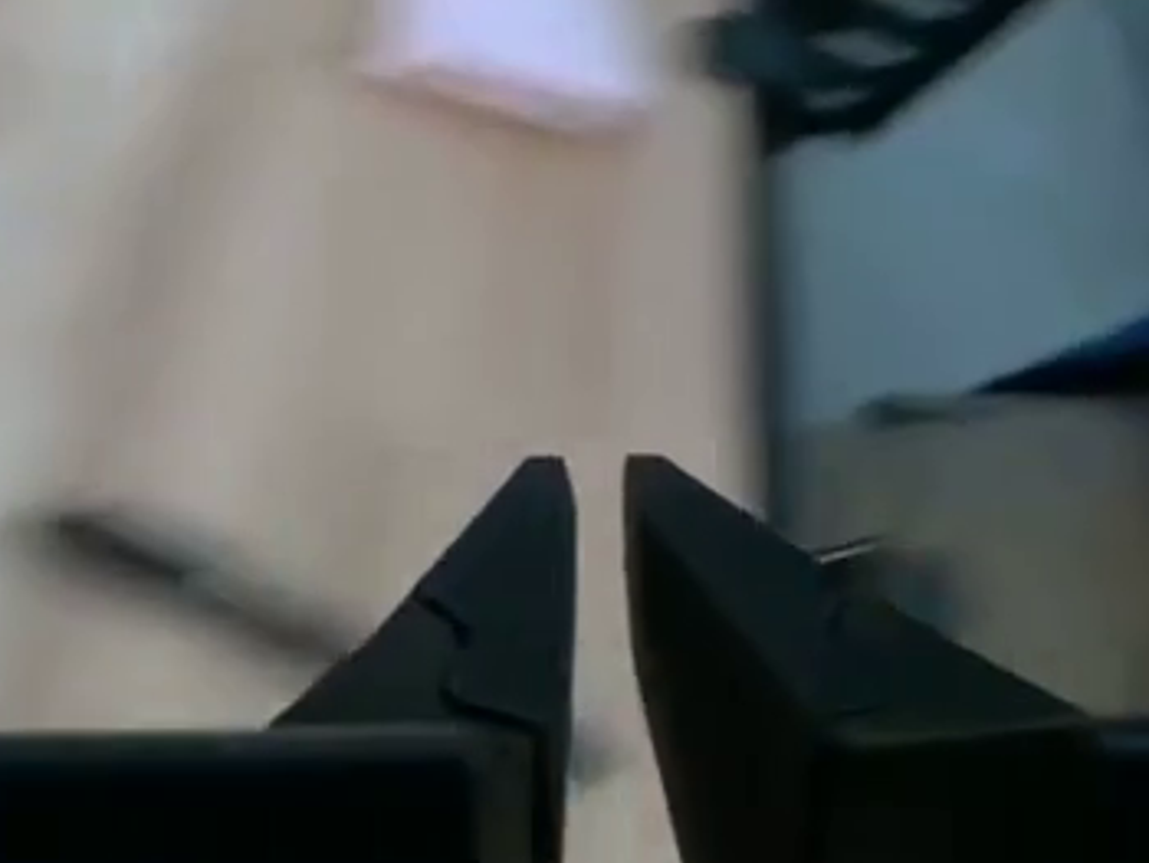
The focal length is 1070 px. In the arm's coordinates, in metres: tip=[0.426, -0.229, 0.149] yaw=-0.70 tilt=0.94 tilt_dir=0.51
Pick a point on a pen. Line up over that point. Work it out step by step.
Pen: at (169, 589)
Where the gripper would land: (237, 704)
Offset right in the picture ≈ -0.018 m
Offset up in the picture ≈ 0.023 m
Picture right, in the arm's axes = (cos(yaw), sin(yaw)) = (cos(-0.70), sin(-0.70)) = (0.765, -0.644)
Picture up, in the arm's axes = (-sin(yaw), cos(yaw)) = (0.644, 0.765)
Move = offset right × picture right + offset up × picture up = -0.018 × (0.765, -0.644) + 0.023 × (0.644, 0.765) = (0.001, 0.029) m
New position = tip + move = (0.426, -0.229) + (0.001, 0.029) = (0.427, -0.200) m
Distance to move = √(0.001² + 0.029²) = 0.029 m
Lined up already (within 0.02 m)? 0.029 ≥ 0.02, so no
